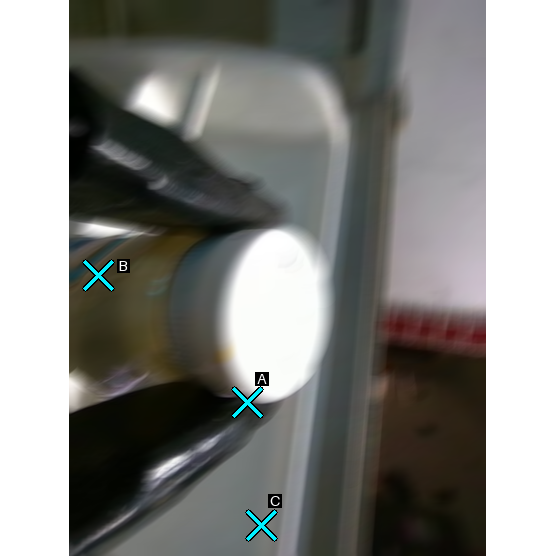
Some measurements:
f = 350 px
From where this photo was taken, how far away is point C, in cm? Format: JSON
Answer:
{"result_cm": 18.3}
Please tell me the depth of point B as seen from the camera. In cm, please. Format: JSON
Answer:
{"result_cm": 8.2}
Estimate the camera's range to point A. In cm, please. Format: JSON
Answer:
{"result_cm": 7.5}
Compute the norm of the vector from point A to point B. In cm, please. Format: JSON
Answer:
{"result_cm": 4.6}
